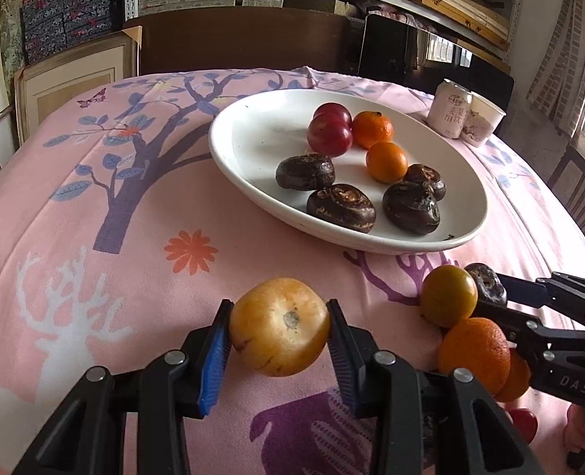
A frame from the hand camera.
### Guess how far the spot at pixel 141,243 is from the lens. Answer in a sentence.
Its depth is about 15.5 cm.

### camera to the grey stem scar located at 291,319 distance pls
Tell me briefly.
Somewhere near 9.9 cm.

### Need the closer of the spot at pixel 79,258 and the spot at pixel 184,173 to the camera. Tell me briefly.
Should be the spot at pixel 79,258.

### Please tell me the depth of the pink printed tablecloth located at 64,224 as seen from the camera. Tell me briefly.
Roughly 15.1 cm.

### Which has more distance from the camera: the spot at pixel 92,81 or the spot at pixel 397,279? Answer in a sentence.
The spot at pixel 92,81 is deeper.

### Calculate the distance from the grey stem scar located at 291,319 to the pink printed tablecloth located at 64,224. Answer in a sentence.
That's roughly 18.7 cm.

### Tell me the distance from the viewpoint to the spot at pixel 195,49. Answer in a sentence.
The camera is 78.9 cm from the spot at pixel 195,49.

